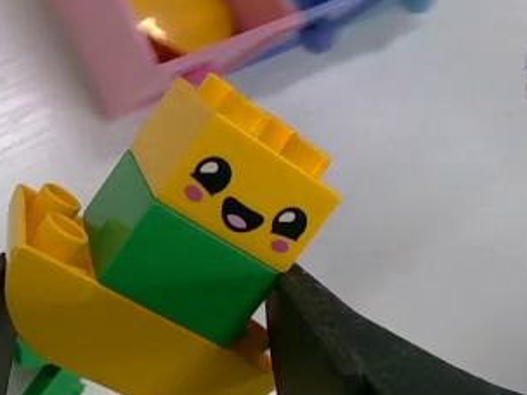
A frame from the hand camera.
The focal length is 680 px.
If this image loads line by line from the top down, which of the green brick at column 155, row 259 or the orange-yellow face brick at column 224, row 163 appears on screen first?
The orange-yellow face brick
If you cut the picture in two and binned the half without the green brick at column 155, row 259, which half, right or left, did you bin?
Right
